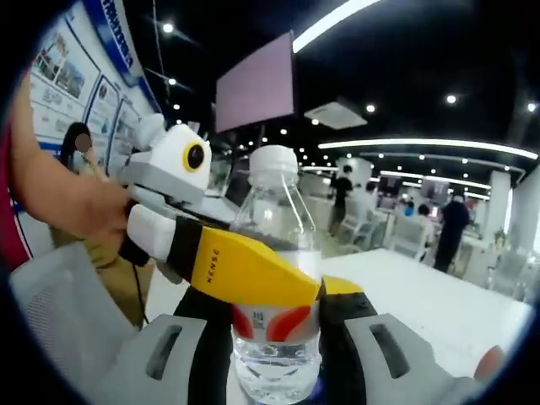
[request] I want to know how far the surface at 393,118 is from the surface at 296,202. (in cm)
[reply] 418.8 centimeters
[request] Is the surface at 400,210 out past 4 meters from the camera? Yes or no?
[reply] no
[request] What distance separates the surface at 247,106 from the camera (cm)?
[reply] 67.4 centimeters
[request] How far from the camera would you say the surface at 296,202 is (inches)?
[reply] 4.1 inches
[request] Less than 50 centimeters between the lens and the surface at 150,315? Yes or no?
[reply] yes
